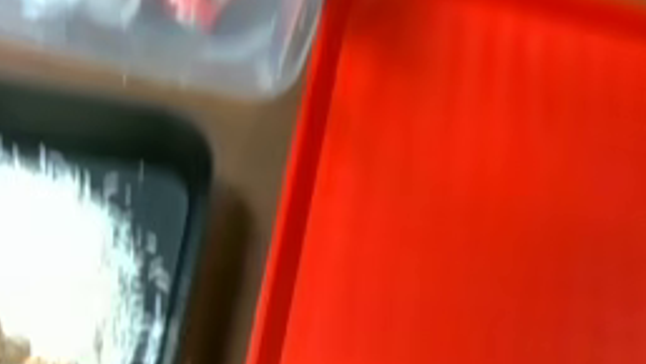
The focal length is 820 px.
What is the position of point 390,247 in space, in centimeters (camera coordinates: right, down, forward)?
(3.1, 2.9, 36.3)

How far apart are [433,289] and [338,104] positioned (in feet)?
0.327

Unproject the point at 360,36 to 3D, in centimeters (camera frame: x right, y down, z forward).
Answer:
(2.0, -7.3, 40.9)

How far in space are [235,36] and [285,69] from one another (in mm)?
27

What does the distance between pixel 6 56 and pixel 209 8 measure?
94mm

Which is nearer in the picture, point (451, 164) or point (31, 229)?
point (31, 229)

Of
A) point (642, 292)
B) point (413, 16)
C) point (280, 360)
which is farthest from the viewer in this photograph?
point (413, 16)

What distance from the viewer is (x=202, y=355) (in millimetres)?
335

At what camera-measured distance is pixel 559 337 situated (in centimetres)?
35.5

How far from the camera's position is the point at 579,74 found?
0.418m

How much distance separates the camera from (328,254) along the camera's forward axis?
357 mm

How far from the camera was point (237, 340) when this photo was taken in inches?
13.38

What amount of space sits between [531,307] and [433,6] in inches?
6.54

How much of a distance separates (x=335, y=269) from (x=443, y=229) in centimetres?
5.4

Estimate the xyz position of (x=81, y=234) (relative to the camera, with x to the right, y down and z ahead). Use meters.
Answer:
(-0.096, 0.021, 0.346)

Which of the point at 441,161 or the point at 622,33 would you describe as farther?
the point at 622,33

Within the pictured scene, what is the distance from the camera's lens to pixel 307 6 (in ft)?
1.267

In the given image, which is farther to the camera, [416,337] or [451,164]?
[451,164]

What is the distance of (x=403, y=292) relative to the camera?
1.163ft

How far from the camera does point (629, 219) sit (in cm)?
38.4

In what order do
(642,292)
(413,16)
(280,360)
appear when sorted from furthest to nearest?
(413,16) > (642,292) > (280,360)

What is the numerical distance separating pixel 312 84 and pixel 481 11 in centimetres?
11.1

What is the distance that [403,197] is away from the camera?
0.374 metres
